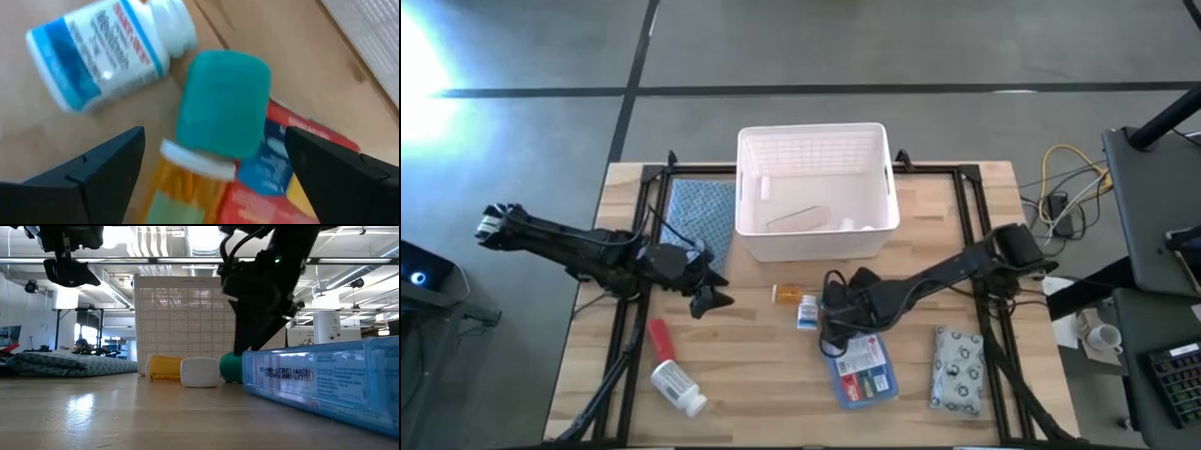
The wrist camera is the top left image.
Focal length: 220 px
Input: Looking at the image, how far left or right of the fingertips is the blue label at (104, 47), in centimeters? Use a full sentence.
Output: Taken left-right from the claw, the blue label at (104, 47) is located 6.1 cm to the left.
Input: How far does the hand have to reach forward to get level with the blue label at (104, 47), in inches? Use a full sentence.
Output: The gripper's remaining advance to be level with the blue label at (104, 47) is 1.0 in.
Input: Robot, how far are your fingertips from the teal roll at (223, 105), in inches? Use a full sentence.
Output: The Euclidean distance from the gripper fingertips to the teal roll at (223, 105) is 0.8 in.
